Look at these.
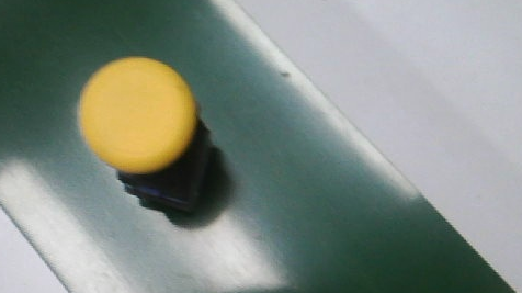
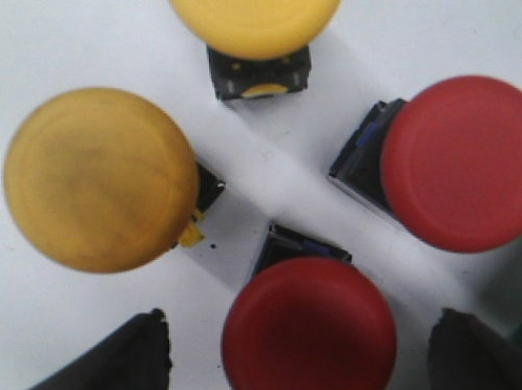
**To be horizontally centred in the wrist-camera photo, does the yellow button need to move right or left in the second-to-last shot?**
Right

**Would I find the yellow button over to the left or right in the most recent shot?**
Left

